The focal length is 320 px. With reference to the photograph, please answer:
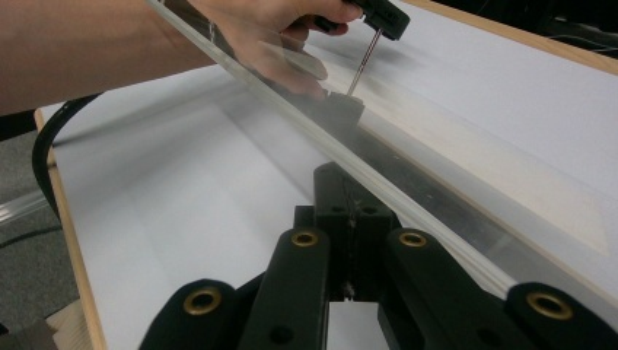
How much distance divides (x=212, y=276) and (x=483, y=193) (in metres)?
0.199

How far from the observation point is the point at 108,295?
19.5cm

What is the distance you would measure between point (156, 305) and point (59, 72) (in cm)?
18.6

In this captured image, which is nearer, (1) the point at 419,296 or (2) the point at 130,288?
(1) the point at 419,296

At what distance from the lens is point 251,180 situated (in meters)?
0.254

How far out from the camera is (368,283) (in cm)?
8.3

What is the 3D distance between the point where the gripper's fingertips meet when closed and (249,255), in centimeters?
11.7

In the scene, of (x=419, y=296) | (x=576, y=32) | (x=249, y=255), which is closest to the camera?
(x=419, y=296)

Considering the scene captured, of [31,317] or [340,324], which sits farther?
[31,317]

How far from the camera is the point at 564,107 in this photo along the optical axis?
300 millimetres

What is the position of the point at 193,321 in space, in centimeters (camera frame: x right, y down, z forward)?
(-1.9, 2.4, 5.3)

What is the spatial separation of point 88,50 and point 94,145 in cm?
9.2

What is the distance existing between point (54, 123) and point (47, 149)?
0.082 feet

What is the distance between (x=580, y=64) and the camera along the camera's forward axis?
350 millimetres

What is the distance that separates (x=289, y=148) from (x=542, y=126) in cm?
22.9

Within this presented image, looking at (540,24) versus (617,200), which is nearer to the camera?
(617,200)

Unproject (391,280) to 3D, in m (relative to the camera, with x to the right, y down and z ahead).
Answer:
(0.019, 0.025, 0.074)

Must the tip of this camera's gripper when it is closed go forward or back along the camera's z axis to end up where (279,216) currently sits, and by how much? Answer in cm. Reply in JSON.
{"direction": "forward", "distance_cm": 11.6}

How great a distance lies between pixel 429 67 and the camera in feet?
1.175

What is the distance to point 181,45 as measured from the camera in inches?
10.70

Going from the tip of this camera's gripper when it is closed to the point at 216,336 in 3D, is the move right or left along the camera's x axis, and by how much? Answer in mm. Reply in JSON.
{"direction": "left", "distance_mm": 23}

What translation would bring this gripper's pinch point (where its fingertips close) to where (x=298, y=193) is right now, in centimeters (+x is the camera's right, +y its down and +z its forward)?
(-1.7, 0.8, 13.0)

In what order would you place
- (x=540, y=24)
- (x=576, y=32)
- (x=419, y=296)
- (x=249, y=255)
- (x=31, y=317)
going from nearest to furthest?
(x=419, y=296), (x=249, y=255), (x=31, y=317), (x=540, y=24), (x=576, y=32)

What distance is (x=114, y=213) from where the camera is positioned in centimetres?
23.7

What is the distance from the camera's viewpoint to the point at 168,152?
0.921 feet

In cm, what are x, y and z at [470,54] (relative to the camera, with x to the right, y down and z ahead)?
(19.2, -14.3, 37.5)

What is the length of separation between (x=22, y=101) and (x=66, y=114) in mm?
52
